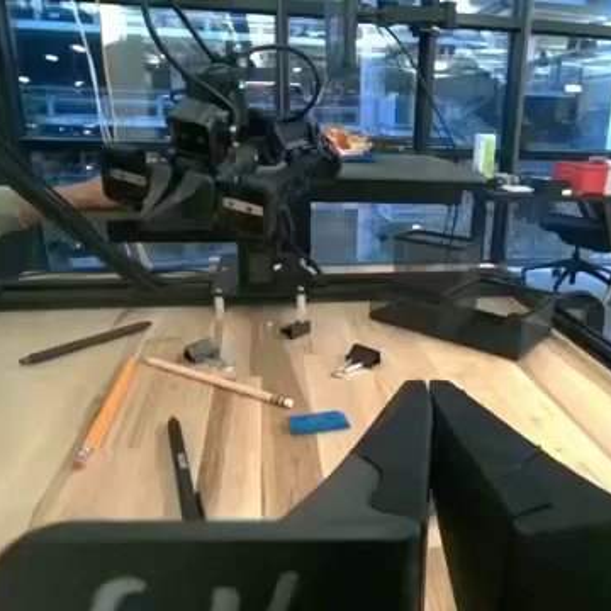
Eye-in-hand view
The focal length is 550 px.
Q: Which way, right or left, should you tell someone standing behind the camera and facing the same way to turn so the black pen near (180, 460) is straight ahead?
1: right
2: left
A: 2
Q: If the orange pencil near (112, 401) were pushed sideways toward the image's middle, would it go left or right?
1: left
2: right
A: 2
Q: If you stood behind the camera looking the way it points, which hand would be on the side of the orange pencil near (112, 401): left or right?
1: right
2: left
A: 2
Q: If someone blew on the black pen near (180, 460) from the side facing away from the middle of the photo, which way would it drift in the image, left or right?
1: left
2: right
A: 2
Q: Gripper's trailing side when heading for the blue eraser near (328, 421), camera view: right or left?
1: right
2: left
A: 1
